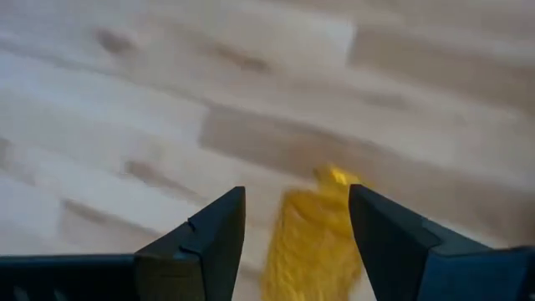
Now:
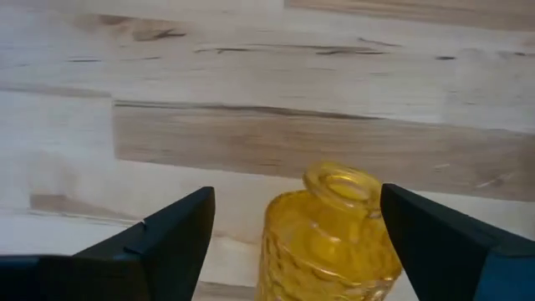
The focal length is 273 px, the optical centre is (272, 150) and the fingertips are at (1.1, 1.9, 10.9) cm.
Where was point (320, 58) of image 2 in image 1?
[367, 102]
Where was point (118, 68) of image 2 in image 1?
[220, 82]
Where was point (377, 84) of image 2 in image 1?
[405, 128]
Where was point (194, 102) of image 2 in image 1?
[267, 115]
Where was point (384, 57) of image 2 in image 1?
[414, 110]
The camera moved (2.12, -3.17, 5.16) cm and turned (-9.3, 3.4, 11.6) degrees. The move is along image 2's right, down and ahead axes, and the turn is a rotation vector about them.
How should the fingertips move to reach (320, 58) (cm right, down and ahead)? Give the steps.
Same point in image 1: (367, 102)
Lens distortion: small
Without the rotation = (367, 102) rotated by (9.3, -3.4, -11.6) degrees = (337, 39)
Shift in y = 39 - 58 = -19 px
Pixels from centre = 39 - 150 = -111 px
Depth = (focal length * move down - pixels from centre * move ahead) / shift = (273 * (-3.17) - (-111) * 5.16) / (-19) = (-865.41 - (-572.76)) / (-19) = -292.65 / (-19) = 15.4 cm
Right of the camera = (x - centre x) * depth / focal length = (320 - 272) * 15.4 / 273 = 2.7 cm
Down from the camera = (y - centre y) * depth / focal length = (58 - 150) * 15.4 / 273 = -5.2 cm
From the fingertips = (right, down, depth) - fingertips = (2.7, -5.2, 15.4) - (1.1, 1.9, 10.9) = (1.6, -7.1, 4.5) cm
If I closed now, would that point be between the fingertips? no
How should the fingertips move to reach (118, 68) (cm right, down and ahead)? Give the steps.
Same point in image 1: (220, 82)
Lens distortion: small
Without the rotation = (220, 82) rotated by (9.3, -3.4, -11.6) degrees = (182, 46)
Shift in x = 182 - 118 = 64 px
Pixels from centre = 182 - 272 = -90 px
Depth = (focal length * move right - pixels from centre * move ahead) / shift = (273 * 2.12 - (-90) * 5.16) / 64 = (578.76 - (-464.4)) / 64 = 1043.16 / 64 = 16.3 cm
Right of the camera ~ -9.4 cm
Down from the camera ~ -5.0 cm
From the fingertips = (right, down, depth) - fingertips = (-9.4, -5.0, 16.3) - (1.1, 1.9, 10.9) = (-10.5, -6.9, 5.4) cm
If I closed now, would that point be between the fingertips? no
